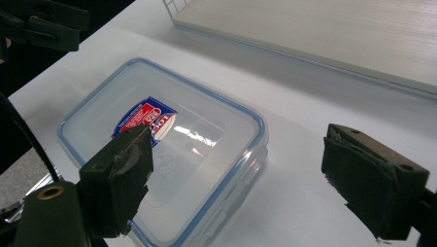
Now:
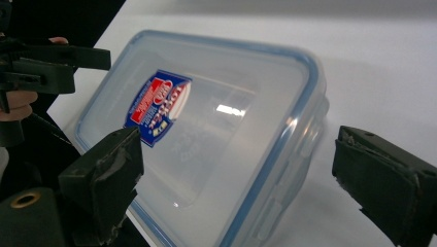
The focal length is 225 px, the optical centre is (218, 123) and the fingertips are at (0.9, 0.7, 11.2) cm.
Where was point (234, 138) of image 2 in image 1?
[202, 162]
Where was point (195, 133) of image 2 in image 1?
[174, 154]
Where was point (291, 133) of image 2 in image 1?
[243, 163]
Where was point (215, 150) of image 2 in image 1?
[187, 169]
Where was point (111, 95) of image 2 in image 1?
[102, 106]
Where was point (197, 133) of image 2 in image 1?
[175, 154]
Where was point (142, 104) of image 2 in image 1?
[132, 122]
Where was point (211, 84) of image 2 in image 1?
[191, 120]
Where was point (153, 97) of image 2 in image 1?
[142, 118]
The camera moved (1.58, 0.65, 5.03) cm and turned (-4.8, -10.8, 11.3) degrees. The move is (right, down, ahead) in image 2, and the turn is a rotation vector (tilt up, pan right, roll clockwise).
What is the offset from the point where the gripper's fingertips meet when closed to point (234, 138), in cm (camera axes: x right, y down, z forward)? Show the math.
Match in image 1: (202, 162)
Lens distortion: small
Without the rotation = (202, 162) rotated by (4.8, 10.8, -11.3) degrees = (250, 141)
Shift in x = 250 - 234 = 16 px
Pixels from centre = 250 - 218 = 32 px
Depth = (focal length * move right - pixels from centre * move ahead) / shift = (225 * 1.58 - 32 * 5.03) / 16 = (355.5 - 160.96) / 16 = 194.54 / 16 = 12.2 cm
Right of the camera = (x - centre x) * depth / focal length = (234 - 218) * 12.2 / 225 = 0.9 cm
Down from the camera = (y - centre y) * depth / focal length = (138 - 123) * 12.2 / 225 = 0.8 cm
From the fingertips = (right, down, depth) - fingertips = (0.9, 0.8, 12.2) - (0.9, 0.7, 11.2) = (0.0, 0.1, 1.0) cm
If I closed now, would that point be between the fingertips? maybe
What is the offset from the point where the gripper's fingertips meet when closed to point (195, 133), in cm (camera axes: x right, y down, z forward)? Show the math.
Match in image 1: (174, 154)
Lens distortion: small
Without the rotation = (174, 154) rotated by (4.8, 10.8, -11.3) degrees = (222, 138)
Shift in x = 222 - 195 = 27 px
Pixels from centre = 222 - 218 = 4 px
Depth = (focal length * move right - pixels from centre * move ahead) / shift = (225 * 1.58 - 4 * 5.03) / 27 = (355.5 - 20.12) / 27 = 335.38 / 27 = 12.4 cm
Right of the camera = (x - centre x) * depth / focal length = (195 - 218) * 12.4 / 225 = -1.3 cm
Down from the camera = (y - centre y) * depth / focal length = (133 - 123) * 12.4 / 225 = 0.6 cm
From the fingertips = (right, down, depth) - fingertips = (-1.3, 0.6, 12.4) - (0.9, 0.7, 11.2) = (-2.2, -0.1, 1.2) cm
If I closed now, would that point be between the fingertips? maybe
